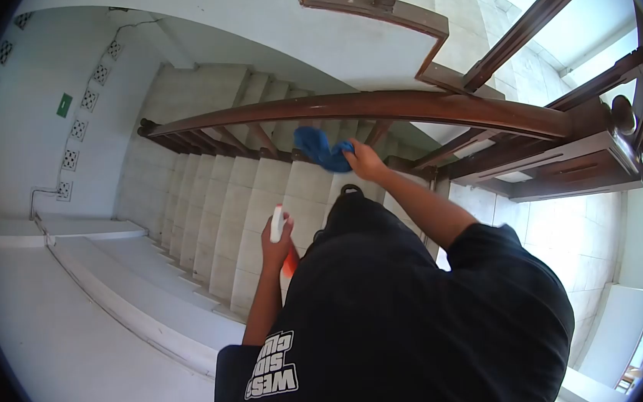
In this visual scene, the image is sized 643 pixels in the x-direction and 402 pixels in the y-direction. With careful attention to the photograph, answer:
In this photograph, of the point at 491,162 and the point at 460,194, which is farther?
the point at 460,194

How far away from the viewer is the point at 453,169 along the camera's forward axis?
3.352 ft

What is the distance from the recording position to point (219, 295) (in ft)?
5.927

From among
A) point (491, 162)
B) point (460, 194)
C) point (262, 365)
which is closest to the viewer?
point (262, 365)

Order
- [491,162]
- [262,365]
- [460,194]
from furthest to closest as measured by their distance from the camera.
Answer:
[460,194] > [491,162] > [262,365]

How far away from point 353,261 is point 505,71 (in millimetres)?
1149

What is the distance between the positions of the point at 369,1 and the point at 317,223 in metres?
1.300

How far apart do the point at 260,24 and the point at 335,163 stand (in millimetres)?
418

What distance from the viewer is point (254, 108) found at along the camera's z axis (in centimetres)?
102.6

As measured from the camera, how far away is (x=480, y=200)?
105.1cm

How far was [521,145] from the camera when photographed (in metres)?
0.611

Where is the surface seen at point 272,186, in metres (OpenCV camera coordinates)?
(-0.357, -0.102, 1.710)

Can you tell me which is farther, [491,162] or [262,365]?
[491,162]

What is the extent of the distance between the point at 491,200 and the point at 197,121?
196.7 cm

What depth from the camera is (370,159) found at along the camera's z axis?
54.2 centimetres

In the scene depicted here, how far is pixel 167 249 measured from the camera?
8.124 feet

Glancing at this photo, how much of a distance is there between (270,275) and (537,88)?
2.184m

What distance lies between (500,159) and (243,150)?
1718 mm

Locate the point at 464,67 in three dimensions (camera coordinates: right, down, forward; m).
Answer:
(0.443, -0.415, 0.548)

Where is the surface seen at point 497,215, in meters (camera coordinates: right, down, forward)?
(0.980, 0.092, 1.051)

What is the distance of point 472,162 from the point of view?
0.878 meters

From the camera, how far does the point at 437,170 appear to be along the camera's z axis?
120.0 centimetres
